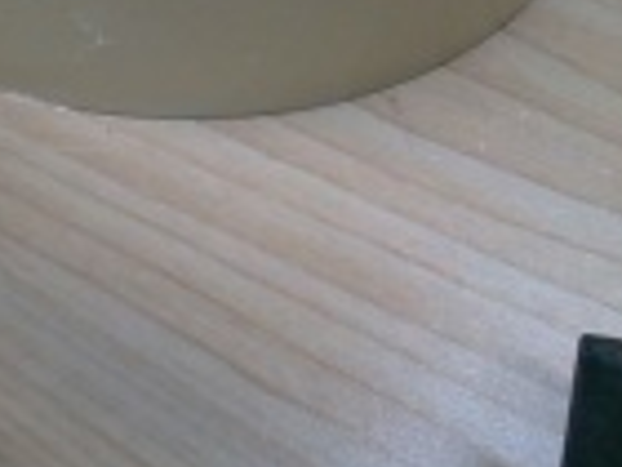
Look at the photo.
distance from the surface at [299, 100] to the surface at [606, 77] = 4.6 centimetres
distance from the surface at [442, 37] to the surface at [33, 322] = 6.9 centimetres
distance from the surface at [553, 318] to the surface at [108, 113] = 6.5 centimetres
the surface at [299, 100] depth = 13.8 centimetres
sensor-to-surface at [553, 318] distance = 12.6 centimetres
